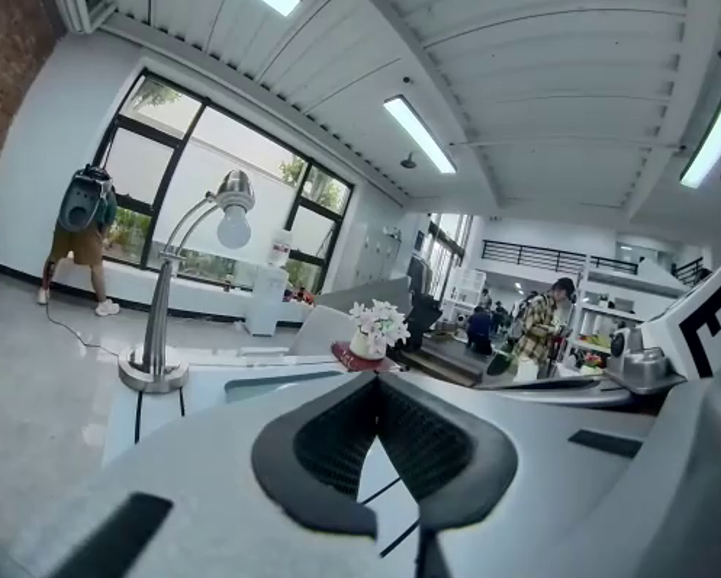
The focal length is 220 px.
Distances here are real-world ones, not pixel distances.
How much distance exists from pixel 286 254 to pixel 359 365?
223.9cm

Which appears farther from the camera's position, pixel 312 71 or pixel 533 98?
pixel 312 71

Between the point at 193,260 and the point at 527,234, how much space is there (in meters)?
6.242

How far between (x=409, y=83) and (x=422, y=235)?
3273 millimetres

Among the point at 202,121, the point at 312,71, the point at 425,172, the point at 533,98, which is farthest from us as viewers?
the point at 425,172

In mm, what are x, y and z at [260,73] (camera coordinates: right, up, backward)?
(-1186, 2380, -1668)

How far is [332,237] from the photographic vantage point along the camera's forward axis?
12.207 feet

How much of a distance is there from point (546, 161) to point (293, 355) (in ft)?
10.179

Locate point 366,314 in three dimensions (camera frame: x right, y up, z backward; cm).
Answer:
(1.8, -8.2, -69.8)

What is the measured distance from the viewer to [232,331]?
95.13 inches

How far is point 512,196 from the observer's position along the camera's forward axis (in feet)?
9.114

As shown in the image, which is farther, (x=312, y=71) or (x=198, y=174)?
(x=198, y=174)

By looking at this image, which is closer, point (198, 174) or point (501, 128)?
point (501, 128)

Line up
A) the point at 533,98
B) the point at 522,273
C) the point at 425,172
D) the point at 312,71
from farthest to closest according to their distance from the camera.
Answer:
the point at 522,273 > the point at 425,172 > the point at 312,71 > the point at 533,98

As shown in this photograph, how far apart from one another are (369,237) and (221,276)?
2.184 metres

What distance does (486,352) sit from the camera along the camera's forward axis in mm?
3596

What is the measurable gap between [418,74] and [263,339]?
320.6cm

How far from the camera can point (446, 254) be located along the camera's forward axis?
468.6cm

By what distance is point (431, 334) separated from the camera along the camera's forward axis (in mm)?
3873

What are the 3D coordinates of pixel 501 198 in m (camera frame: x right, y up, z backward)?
(2.283, 1.440, -2.945)

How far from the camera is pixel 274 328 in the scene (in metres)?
2.997

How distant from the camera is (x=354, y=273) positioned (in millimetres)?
3286

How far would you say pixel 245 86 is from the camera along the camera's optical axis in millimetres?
1784
